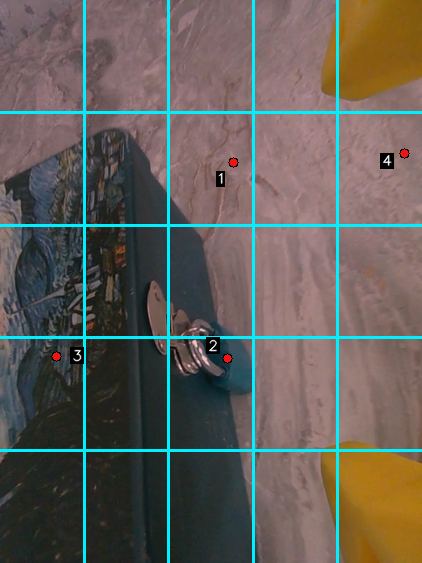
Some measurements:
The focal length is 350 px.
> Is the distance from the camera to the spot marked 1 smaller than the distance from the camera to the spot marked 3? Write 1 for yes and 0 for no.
0
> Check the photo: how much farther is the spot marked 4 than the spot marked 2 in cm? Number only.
3.8
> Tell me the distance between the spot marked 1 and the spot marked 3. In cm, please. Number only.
15.9
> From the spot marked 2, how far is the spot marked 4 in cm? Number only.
13.2
